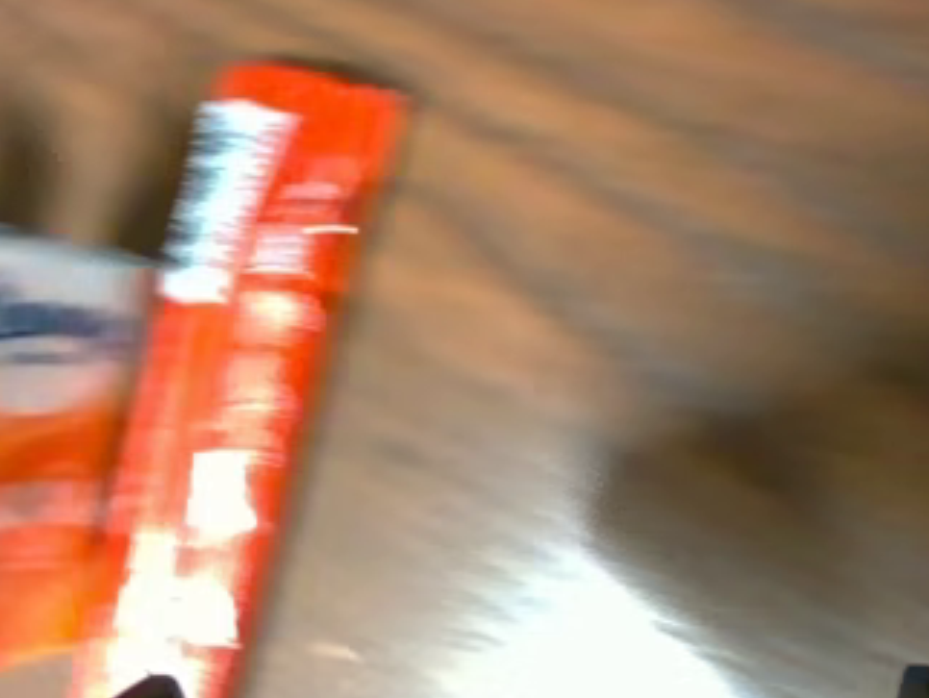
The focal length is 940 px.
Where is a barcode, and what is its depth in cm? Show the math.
Pixel: (240, 131)
Endpoints: (193, 300), (250, 101)
Apparent size = sqrt((250 - 193)^2 + (300 - 101)^2) = 207 px
True size ≈ 3.4 cm
Distance from the camera = focal length * true size / apparent size = 940 * 3.4 / 207 = 15.4 cm
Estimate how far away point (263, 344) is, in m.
0.150
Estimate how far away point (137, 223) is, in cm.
17.5
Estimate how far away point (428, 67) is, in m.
0.143
